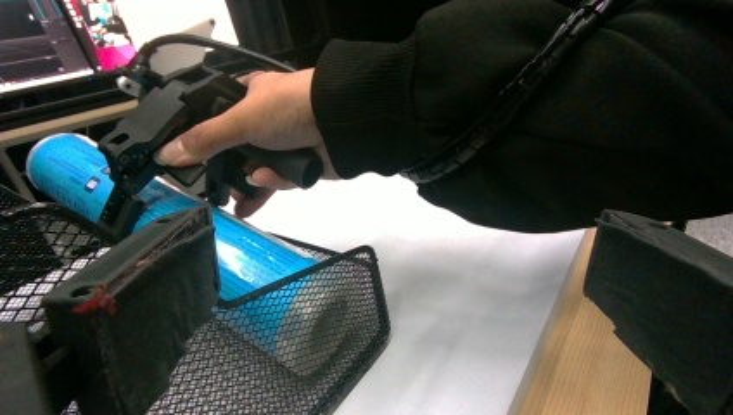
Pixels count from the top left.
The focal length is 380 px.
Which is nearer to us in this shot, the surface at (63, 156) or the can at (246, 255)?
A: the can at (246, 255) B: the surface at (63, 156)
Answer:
A
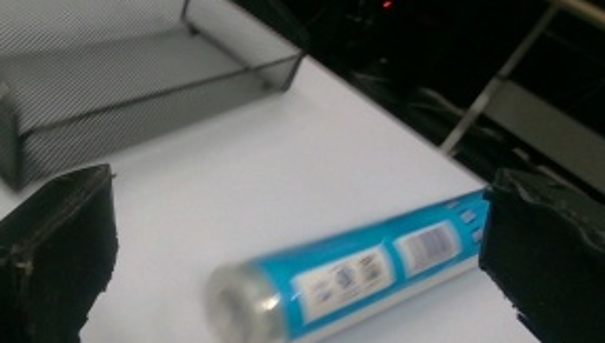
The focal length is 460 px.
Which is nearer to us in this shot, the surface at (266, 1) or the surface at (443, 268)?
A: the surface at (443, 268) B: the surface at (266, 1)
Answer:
A
